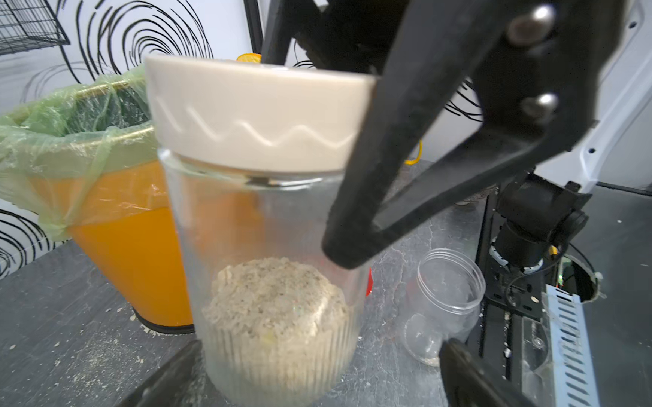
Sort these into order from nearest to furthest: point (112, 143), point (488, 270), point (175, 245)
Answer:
point (112, 143) → point (175, 245) → point (488, 270)

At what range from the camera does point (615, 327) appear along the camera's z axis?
0.33 metres

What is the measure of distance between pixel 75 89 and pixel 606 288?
0.77 m

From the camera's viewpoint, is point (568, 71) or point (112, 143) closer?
point (568, 71)

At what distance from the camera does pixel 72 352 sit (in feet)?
1.10

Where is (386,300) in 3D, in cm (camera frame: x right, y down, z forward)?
(8.9, 13.6, 37.4)

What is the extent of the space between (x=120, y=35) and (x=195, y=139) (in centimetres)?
69.9

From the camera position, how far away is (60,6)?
0.45m

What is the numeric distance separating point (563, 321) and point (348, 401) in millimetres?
302

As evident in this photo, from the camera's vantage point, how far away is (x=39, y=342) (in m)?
0.35

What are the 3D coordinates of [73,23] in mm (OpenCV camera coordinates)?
(-474, -316, 467)

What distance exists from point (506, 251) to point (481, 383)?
1.279 feet

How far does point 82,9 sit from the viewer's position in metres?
0.47

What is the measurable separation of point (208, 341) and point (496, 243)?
44.5 cm

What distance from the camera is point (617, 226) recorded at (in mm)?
457

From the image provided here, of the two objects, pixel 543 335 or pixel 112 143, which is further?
pixel 543 335

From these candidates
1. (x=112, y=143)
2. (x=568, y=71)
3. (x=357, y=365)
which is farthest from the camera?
(x=357, y=365)

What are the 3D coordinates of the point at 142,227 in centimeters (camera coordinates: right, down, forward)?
(-18.2, 2.2, 24.5)

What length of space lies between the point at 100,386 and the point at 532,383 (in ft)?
1.69

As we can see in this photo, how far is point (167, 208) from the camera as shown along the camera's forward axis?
244 millimetres

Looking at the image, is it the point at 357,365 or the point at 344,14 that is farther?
the point at 357,365

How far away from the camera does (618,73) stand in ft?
0.84

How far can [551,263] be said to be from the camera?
14.67 inches
